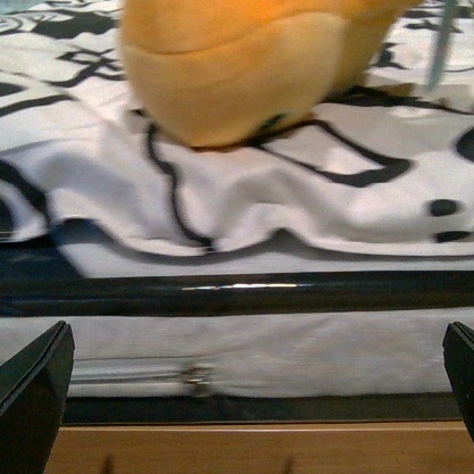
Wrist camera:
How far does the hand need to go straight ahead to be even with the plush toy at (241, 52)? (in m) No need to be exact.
Looks like 0.12 metres.

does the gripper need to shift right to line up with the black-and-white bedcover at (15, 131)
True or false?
false

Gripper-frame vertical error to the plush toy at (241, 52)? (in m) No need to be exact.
Move the gripper 0.04 metres up.

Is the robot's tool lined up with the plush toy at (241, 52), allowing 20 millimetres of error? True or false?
false

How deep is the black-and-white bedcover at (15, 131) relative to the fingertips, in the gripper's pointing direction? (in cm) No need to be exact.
The black-and-white bedcover at (15, 131): 13 centimetres.

